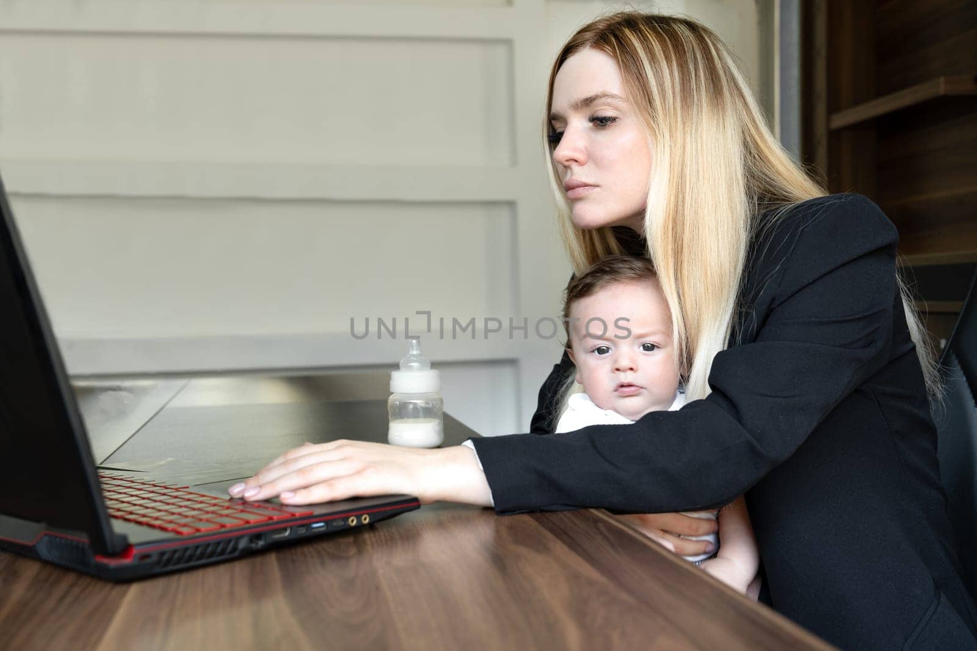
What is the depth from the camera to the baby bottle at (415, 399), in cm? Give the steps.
Edge pixels: (415, 336), (415, 447)
True span across the view: about 15.0 cm
Span in the image = 447 - 336 = 111 px
Focal length: about 860 px
Distance from the camera = focal length * true span / span in the image = 860 * 15.0 / 111 = 116.2 cm
